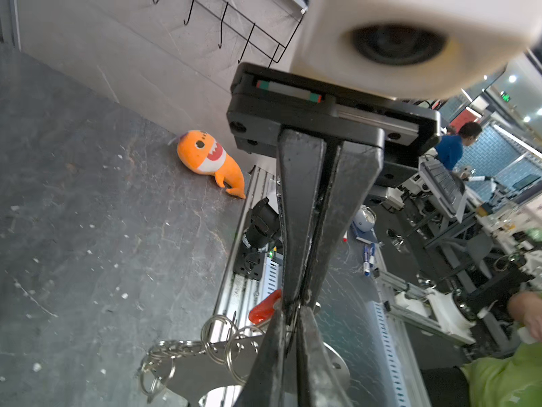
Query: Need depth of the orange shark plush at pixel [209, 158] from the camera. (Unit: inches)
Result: 24.9
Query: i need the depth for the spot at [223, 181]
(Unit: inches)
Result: 26.9
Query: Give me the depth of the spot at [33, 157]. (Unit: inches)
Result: 19.1
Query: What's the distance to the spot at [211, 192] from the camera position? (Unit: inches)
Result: 25.9
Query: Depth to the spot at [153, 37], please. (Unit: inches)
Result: 25.1
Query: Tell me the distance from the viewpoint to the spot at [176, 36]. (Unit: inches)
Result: 24.7
